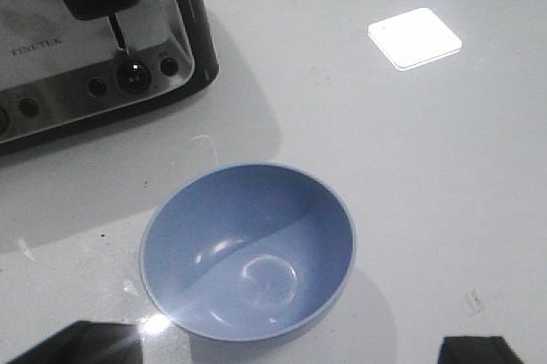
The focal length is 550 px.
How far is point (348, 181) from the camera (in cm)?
43.7
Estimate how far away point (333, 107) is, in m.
0.49
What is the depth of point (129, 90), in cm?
45.3
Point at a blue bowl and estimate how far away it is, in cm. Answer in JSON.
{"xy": [246, 253], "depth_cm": 39.5}
